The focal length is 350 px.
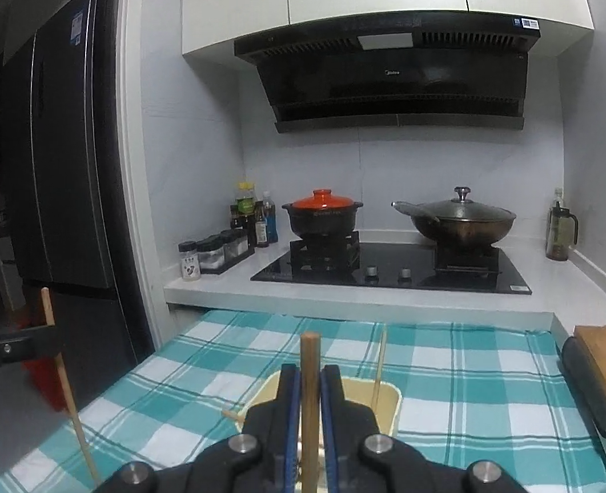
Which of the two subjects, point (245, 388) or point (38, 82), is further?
point (38, 82)

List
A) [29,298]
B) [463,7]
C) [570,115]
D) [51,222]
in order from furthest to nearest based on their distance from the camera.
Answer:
[29,298]
[51,222]
[570,115]
[463,7]

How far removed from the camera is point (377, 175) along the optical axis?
125.7 cm

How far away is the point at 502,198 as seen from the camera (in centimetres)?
111.1

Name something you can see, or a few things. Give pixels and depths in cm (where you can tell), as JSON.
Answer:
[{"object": "dark fridge", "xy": [56, 170], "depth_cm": 97.3}, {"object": "red-lidded pot", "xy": [322, 214], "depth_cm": 100.5}, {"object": "bin", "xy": [386, 400], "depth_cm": 36.6}, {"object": "wok", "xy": [461, 223], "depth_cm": 82.1}, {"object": "upright chopstick", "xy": [310, 353]}, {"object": "stove", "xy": [390, 271], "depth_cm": 94.2}]

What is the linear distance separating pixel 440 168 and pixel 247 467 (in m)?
1.25

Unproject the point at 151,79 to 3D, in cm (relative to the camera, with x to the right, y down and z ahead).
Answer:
(-43.7, -49.5, 87.1)

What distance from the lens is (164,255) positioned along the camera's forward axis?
973 millimetres

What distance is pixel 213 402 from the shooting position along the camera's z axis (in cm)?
53.5

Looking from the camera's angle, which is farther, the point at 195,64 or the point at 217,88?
the point at 217,88

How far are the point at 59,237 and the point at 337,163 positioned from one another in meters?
1.06

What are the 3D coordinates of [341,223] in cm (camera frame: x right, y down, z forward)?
(11.2, -6.9, 103.3)

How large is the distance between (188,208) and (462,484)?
3.632 feet

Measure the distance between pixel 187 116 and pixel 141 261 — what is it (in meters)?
0.49

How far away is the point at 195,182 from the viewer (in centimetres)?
111.4

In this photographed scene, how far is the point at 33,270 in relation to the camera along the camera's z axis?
1.19 metres

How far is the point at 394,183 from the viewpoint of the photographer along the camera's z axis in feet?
4.08

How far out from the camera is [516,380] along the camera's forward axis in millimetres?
503
